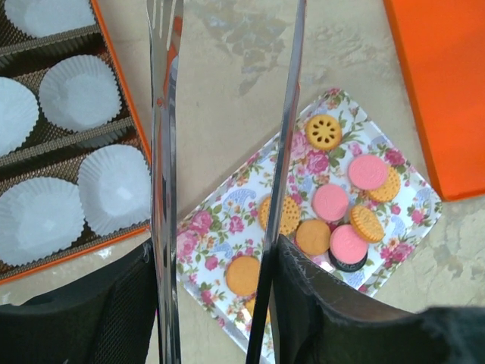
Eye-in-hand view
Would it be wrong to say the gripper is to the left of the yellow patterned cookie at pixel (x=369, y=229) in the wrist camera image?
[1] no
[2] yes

[1] no

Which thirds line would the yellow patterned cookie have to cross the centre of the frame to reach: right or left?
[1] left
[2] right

[1] left

